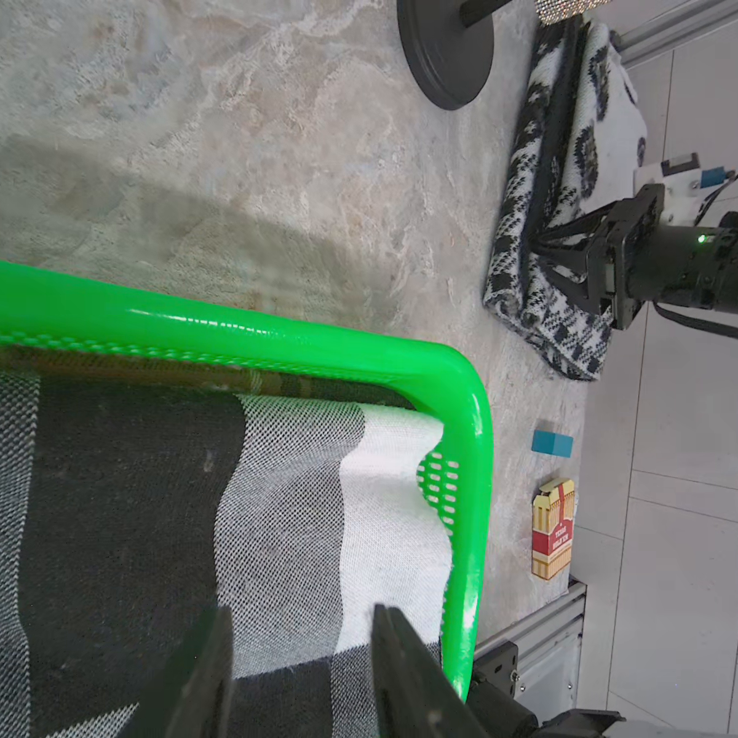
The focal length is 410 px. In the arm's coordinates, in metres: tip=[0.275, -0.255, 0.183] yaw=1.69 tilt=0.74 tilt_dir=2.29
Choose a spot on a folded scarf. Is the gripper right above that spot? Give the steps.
Folded scarf: at (115, 510)
Where the gripper would land: (176, 493)
Offset right in the picture ≈ -0.022 m
Offset up in the picture ≈ -0.002 m
Picture right, in the arm's axes = (cos(yaw), sin(yaw)) = (cos(1.69), sin(1.69)) = (-0.119, 0.993)
Picture up, in the arm's axes = (-sin(yaw), cos(yaw)) = (-0.993, -0.119)
Move = offset right * picture right + offset up * picture up = -0.022 * (-0.119, 0.993) + (-0.002) * (-0.993, -0.119) = (0.005, -0.022) m
New position = tip + move = (0.275, -0.255) + (0.005, -0.022) = (0.280, -0.277) m
Length of the move = sqrt(0.005^2 + (-0.022)^2) = 0.023 m
Lined up (within 0.02 m)? 0.023 >= 0.02, so no
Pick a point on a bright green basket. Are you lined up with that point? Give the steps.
Bright green basket: at (179, 319)
Where the gripper would land: (176, 493)
Offset right in the picture ≈ -0.002 m
Offset up in the picture ≈ 0.066 m
Picture right, in the arm's axes = (cos(yaw), sin(yaw)) = (cos(1.69), sin(1.69)) = (-0.119, 0.993)
Picture up, in the arm's axes = (-sin(yaw), cos(yaw)) = (-0.993, -0.119)
Move = offset right * picture right + offset up * picture up = -0.002 * (-0.119, 0.993) + 0.066 * (-0.993, -0.119) = (-0.065, -0.010) m
New position = tip + move = (0.275, -0.255) + (-0.065, -0.010) = (0.210, -0.265) m
Length of the move = sqrt((-0.065)^2 + (-0.010)^2) = 0.066 m
Lined up (within 0.02 m)? 0.066 >= 0.02, so no
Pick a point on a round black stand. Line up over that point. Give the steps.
Round black stand: at (447, 51)
Where the gripper would land: (176, 493)
Offset right in the picture ≈ 0.248 m
Offset up in the picture ≈ 0.278 m
Picture right, in the arm's axes = (cos(yaw), sin(yaw)) = (cos(1.69), sin(1.69)) = (-0.119, 0.993)
Picture up, in the arm's axes = (-sin(yaw), cos(yaw)) = (-0.993, -0.119)
Move = offset right * picture right + offset up * picture up = 0.248 * (-0.119, 0.993) + 0.278 * (-0.993, -0.119) = (-0.306, 0.213) m
New position = tip + move = (0.275, -0.255) + (-0.306, 0.213) = (-0.031, -0.042) m
Length of the move = sqrt((-0.306)^2 + 0.213^2) = 0.373 m
Lined up before moving (within 0.02 m)? 0.373 >= 0.02, so no
